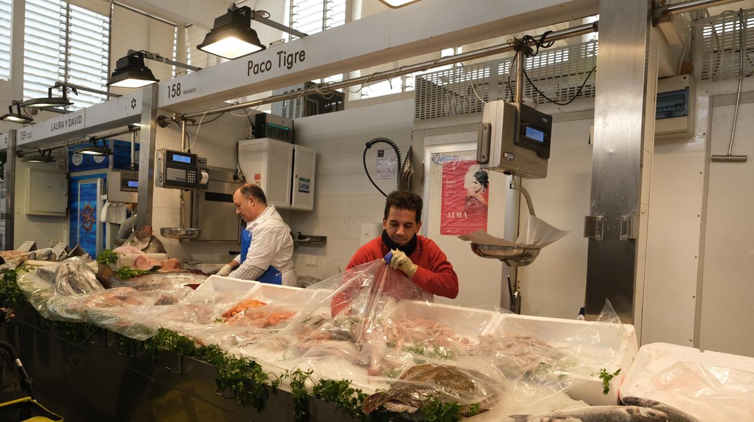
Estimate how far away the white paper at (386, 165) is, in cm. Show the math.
Edges: (386, 148), (386, 179)
Real span ≈ 36.1 cm
Apparent span = 179 − 148 = 31 px
Focal length ≈ 500 px
Depth = focal length × real span ÷ apparent span = 500 × 36.1 ÷ 31 = 582.3 cm
